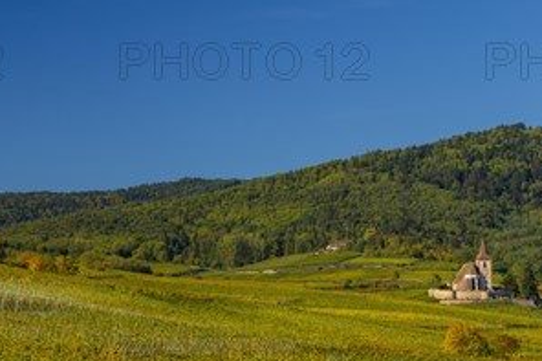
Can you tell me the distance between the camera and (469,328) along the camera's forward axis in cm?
7784

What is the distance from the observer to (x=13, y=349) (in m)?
50.8

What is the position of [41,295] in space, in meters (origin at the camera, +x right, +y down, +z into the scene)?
(-17.31, 8.66, 79.61)

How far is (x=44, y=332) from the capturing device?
197 ft

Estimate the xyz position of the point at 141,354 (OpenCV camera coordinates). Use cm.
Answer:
(-658, 886, 5399)

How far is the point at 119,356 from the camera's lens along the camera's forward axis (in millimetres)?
51927

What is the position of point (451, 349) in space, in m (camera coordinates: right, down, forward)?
(12.93, 12.04, 75.02)

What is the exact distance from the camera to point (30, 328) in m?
60.6

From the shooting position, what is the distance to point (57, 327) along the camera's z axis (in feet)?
206

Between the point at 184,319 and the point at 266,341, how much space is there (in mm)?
15736

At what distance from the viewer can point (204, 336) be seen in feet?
217

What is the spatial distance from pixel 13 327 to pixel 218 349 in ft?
39.0

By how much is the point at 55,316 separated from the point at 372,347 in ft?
68.6

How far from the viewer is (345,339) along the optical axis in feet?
246

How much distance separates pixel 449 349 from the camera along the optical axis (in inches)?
2949
